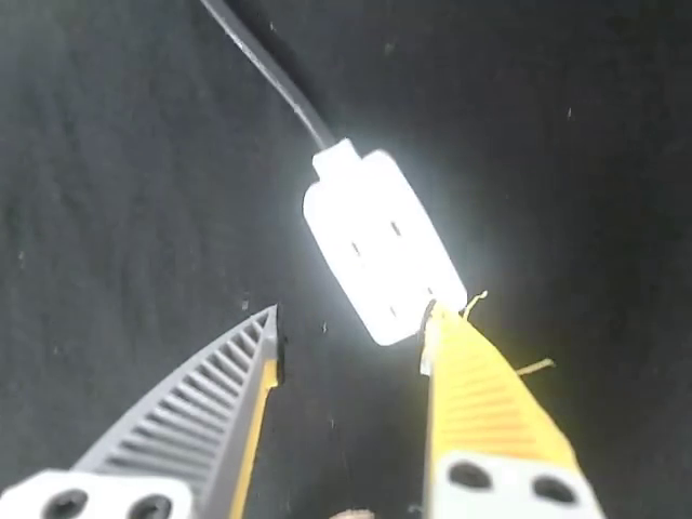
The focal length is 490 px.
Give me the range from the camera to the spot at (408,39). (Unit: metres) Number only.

0.135

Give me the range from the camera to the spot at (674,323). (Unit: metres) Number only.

0.168

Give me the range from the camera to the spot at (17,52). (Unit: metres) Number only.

0.133

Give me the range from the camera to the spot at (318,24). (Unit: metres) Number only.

0.133

